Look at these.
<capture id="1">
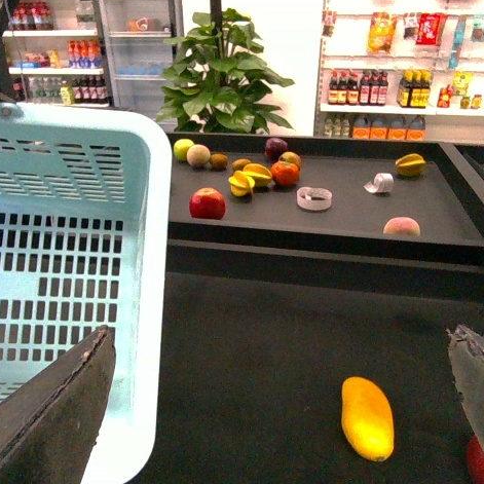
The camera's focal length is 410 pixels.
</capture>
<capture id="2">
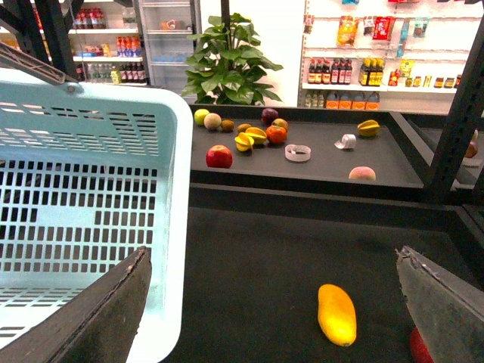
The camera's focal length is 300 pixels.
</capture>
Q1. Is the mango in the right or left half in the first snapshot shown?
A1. right

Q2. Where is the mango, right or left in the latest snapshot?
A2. right

